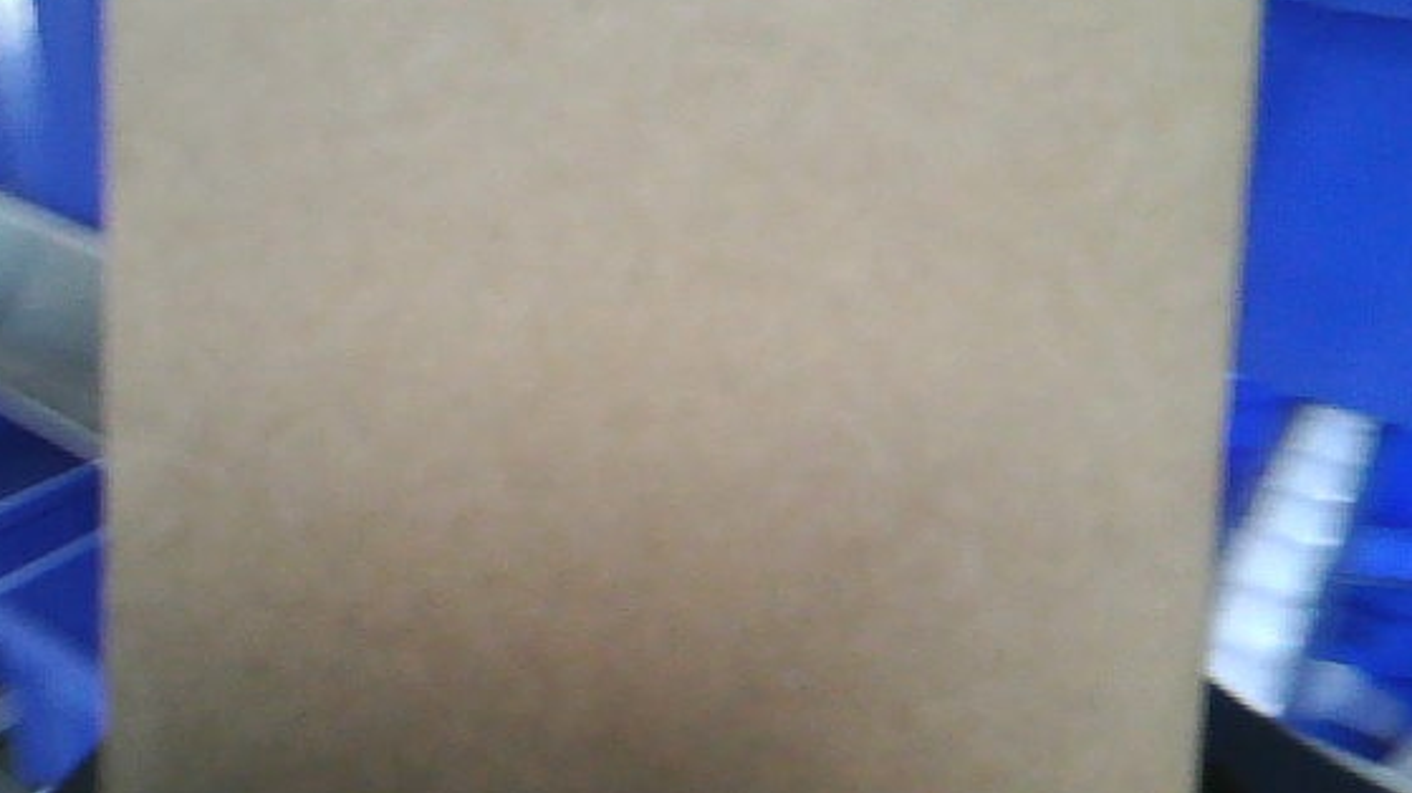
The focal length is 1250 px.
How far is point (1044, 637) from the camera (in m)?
0.07
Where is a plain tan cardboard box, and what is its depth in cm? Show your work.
Pixel: (668, 369)
Edge pixels: (107, 366), (1223, 366)
Apparent size = 1223 - 107 = 1116 px
True size ≈ 6.6 cm
Distance from the camera = focal length × true size / apparent size = 1250 × 6.6 / 1116 = 7.4 cm
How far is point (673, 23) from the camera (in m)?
0.07
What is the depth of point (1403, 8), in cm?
41.5
